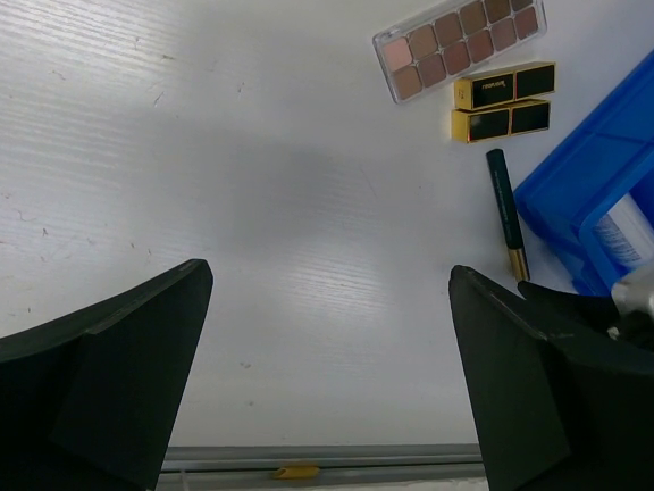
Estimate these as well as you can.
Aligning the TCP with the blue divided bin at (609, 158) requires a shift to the right.
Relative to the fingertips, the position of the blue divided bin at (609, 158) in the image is higher.
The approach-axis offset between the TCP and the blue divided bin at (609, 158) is 17.2 centimetres.
